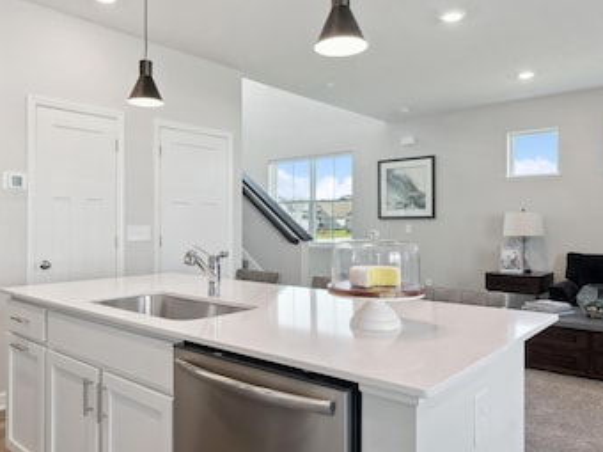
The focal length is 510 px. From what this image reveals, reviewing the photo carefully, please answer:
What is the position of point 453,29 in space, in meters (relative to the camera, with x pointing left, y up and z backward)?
(-1.18, 1.55, -4.11)

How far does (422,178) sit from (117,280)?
5267 mm

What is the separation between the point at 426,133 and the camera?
7303 millimetres

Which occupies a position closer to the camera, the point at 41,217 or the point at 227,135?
the point at 41,217

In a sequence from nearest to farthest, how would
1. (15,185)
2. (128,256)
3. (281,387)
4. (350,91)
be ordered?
1. (281,387)
2. (15,185)
3. (128,256)
4. (350,91)

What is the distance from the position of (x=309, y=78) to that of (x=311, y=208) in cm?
332

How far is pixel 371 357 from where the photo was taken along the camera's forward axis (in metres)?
1.27

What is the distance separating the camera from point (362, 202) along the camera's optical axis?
25.8 ft

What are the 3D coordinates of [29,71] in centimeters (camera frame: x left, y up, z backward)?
(190, 107, -348)

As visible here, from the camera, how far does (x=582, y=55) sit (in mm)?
4811

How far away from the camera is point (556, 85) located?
5.87 m

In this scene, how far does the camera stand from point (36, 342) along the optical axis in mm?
2197

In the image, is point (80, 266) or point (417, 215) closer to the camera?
point (80, 266)

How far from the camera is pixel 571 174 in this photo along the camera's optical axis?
6.18 metres

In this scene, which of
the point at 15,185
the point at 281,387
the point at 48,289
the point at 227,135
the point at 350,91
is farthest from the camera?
the point at 350,91

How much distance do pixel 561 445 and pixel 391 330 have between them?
6.45 feet

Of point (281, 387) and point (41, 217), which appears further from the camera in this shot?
point (41, 217)

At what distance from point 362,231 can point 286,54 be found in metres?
3.75

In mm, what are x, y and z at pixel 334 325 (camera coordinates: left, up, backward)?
(-104, -326, -1680)

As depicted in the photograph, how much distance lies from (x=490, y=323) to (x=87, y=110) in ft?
10.7

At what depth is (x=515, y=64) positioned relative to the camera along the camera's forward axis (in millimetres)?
5041

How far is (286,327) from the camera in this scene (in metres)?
1.65

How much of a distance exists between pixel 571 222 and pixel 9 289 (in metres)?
5.95
